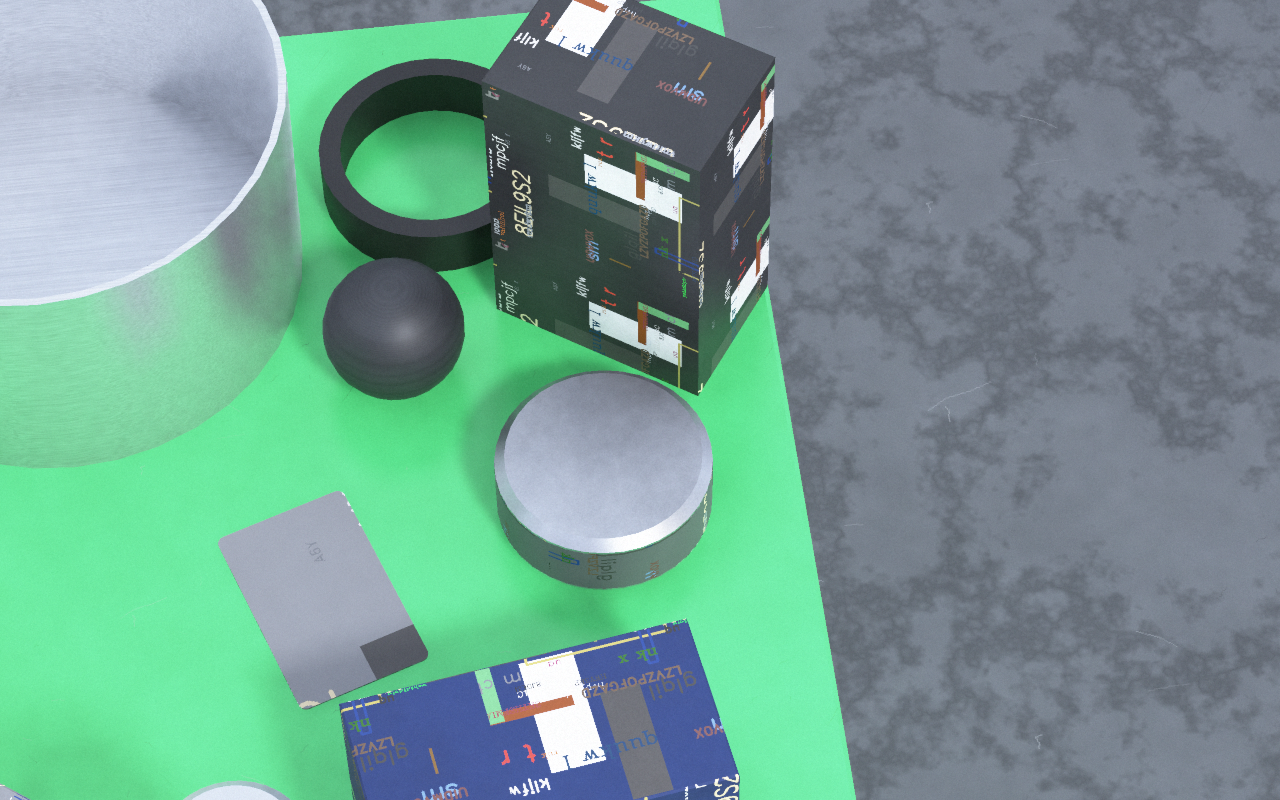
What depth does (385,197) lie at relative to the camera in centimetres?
159.6

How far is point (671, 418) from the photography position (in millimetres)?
1490

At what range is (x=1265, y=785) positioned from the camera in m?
2.194

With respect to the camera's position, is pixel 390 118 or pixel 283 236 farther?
pixel 390 118

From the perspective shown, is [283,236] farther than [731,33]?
No

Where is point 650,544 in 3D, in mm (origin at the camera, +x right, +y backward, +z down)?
(4, -1463, 55)

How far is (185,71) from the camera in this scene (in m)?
1.598

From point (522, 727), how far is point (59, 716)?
0.654 feet

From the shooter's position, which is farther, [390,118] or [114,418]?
[390,118]

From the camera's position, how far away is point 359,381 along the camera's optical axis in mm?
1509

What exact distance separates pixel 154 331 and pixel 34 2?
0.191 meters

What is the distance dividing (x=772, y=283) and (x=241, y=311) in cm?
92.8

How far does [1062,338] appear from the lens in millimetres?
2371

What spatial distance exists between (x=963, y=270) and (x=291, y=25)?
1.568 feet

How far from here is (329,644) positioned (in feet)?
4.835

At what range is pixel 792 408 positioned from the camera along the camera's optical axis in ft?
7.687

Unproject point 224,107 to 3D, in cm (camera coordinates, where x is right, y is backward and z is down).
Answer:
(-17.4, -159.9, -12.2)
